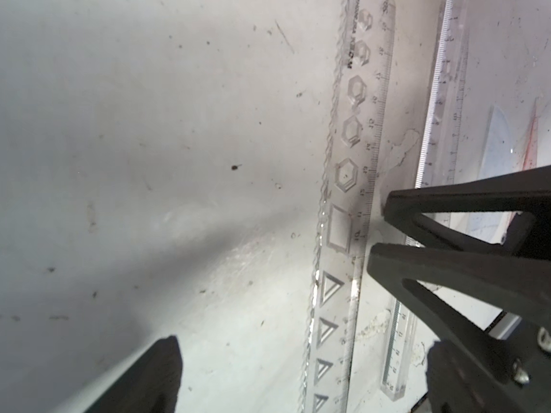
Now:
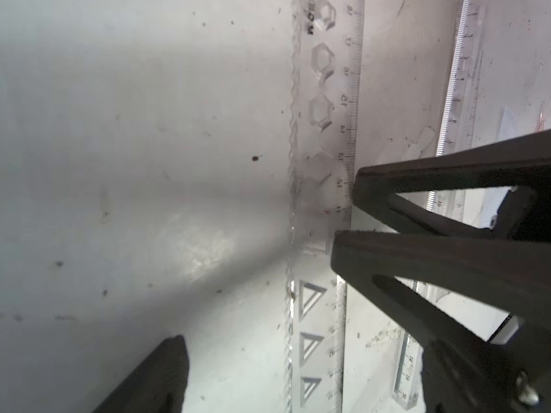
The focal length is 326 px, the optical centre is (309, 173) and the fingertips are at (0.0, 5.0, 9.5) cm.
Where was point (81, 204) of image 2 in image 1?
[71, 216]
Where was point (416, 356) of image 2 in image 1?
[403, 350]
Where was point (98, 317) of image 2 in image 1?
[89, 317]
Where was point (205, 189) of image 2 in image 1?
[187, 198]
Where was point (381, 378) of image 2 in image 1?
[369, 370]
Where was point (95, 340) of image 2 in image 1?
[86, 337]
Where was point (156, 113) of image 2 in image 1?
[140, 130]
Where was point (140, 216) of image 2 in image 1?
[125, 225]
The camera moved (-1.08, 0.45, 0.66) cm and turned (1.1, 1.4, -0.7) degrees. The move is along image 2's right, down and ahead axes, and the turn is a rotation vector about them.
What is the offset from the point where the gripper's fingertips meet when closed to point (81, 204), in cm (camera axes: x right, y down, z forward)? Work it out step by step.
Same point in image 1: (71, 216)
Lens distortion: small
With the camera's turn undone = (71, 216) rotated by (-1.1, -1.4, 0.7) degrees = (57, 220)
Shift in x = 57 - 81 = -24 px
Pixels from centre = 57 - 309 = -252 px
Depth = (focal length × move right - pixels from centre × move ahead) / shift = (326 × (-1.08) - (-252) × 0.66) / (-24) = (-352.08 - (-166.32)) / (-24) = -185.76 / (-24) = 7.7 cm
Right of the camera = (x - centre x) × depth / focal length = (81 - 309) × 7.7 / 326 = -5.4 cm
Down from the camera = (y - centre y) × depth / focal length = (204 - 173) × 7.7 / 326 = 0.7 cm
From the fingertips = (right, down, depth) - fingertips = (-5.4, 0.7, 7.7) - (0.0, 5.0, 9.5) = (-5.4, -4.3, -1.8) cm
Would the fingertips close on that exact spot? no
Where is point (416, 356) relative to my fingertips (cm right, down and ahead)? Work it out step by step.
Same point in image 1: (403, 350)
Lens distortion: small
With the camera's turn undone = (403, 350) rotated by (-1.1, -1.4, 0.7) degrees = (393, 358)
Shift in x = 393 - 416 = -23 px
Pixels from centre = 393 - 309 = 84 px
Depth = (focal length × move right - pixels from centre × move ahead) / shift = (326 × (-1.08) - 84 × 0.66) / (-23) = (-352.08 - 55.44) / (-23) = -407.52 / (-23) = 17.7 cm
Right of the camera ≈ 5.8 cm
Down from the camera ≈ 9.3 cm
From the fingertips = (right, down, depth) - fingertips = (5.8, 9.3, 17.7) - (0.0, 5.0, 9.5) = (5.8, 4.3, 8.2) cm
Would the fingertips close on that exact spot? no
